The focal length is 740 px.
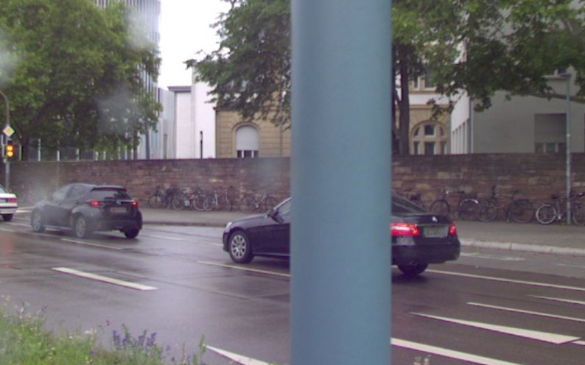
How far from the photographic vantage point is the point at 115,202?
62.9ft

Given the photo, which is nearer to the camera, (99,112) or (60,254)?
(60,254)

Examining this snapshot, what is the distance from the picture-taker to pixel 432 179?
2609 cm

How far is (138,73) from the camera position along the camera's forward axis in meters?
42.3

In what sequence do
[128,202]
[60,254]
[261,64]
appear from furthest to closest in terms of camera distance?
[261,64], [128,202], [60,254]

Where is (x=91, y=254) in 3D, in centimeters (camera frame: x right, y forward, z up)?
(-427, 1532, -149)

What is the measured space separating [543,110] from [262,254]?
73.9 ft

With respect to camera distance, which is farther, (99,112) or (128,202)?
(99,112)

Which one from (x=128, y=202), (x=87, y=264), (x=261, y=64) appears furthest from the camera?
(x=261, y=64)

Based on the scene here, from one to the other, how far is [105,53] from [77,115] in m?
7.73

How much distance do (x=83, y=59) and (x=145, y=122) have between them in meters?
8.92

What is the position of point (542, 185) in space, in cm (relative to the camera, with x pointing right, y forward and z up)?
(785, 2415, -8)

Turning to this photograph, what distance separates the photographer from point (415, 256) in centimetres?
1170

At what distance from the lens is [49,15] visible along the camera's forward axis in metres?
38.5

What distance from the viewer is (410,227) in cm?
1175

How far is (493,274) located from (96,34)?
32.6 m

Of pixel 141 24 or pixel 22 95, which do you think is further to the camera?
pixel 141 24

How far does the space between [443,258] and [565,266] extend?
15.8 ft

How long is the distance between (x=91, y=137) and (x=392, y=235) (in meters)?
39.0

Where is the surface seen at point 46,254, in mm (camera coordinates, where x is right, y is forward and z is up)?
(-5062, 14736, -1455)

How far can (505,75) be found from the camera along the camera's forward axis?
80.2 ft

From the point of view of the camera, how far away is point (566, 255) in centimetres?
1740

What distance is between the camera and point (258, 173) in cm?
3037
